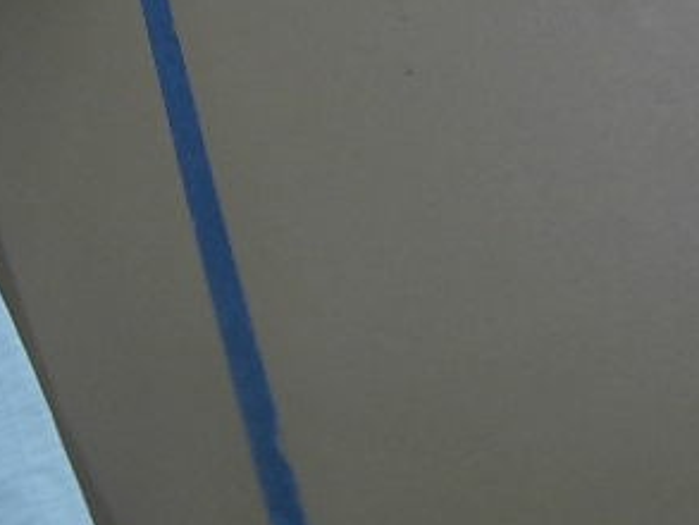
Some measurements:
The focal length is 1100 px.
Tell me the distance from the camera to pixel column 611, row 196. Approximately 30.7 cm.
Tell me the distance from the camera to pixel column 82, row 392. Approximately 32.7 cm.
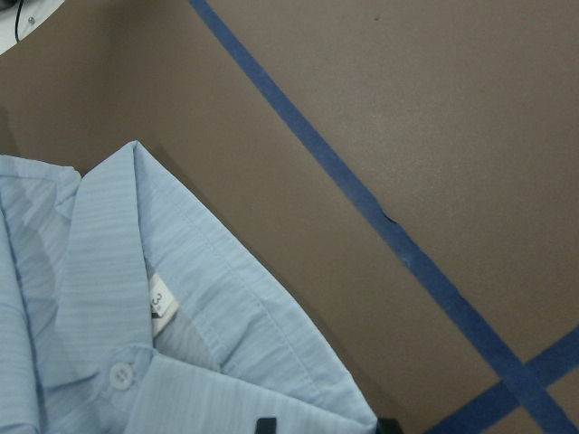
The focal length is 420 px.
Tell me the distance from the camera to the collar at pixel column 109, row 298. Approximately 21.9 cm.
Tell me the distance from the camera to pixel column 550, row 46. Approximately 20.1 cm.
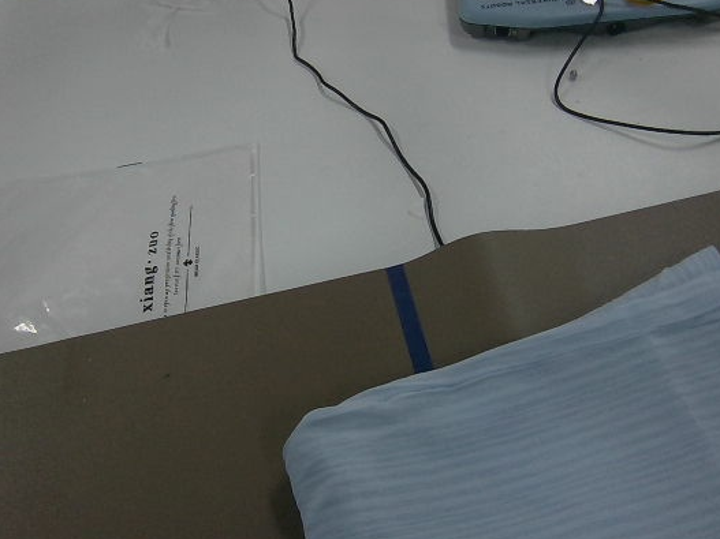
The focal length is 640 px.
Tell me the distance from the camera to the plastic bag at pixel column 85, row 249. Approximately 54.7 cm.
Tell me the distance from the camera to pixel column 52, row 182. Approximately 60.8 cm.
